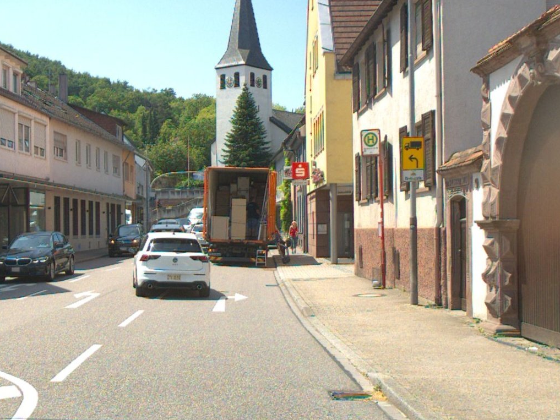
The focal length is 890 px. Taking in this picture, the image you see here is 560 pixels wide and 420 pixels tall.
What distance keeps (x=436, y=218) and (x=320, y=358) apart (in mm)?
7572

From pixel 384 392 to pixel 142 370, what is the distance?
106 inches

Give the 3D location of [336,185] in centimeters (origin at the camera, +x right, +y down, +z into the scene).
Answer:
(239, -98, 3846)

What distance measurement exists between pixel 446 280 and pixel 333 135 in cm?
1930

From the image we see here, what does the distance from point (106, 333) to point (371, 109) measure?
13946mm

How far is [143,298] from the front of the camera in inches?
789

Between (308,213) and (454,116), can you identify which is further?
(308,213)

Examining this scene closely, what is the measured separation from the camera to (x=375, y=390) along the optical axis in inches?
349

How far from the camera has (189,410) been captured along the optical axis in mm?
7500

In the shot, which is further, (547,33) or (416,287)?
(416,287)

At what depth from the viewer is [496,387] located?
28.0 ft

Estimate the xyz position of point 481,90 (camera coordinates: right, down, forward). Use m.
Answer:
(3.77, -2.14, 17.23)

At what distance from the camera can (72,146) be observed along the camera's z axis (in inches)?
1940

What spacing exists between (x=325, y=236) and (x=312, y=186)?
110 inches

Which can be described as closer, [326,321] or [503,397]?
[503,397]

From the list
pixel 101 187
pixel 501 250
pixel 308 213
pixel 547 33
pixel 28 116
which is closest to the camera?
pixel 547 33

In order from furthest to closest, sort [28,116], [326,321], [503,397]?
1. [28,116]
2. [326,321]
3. [503,397]

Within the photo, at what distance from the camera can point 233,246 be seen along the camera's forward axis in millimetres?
37431

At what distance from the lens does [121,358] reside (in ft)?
35.1

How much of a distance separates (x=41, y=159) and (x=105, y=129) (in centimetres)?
2259

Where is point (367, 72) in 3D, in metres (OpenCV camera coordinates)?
(2.42, -3.66, 25.35)

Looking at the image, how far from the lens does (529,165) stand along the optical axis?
13752 mm

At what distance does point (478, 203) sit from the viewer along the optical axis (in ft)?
50.2
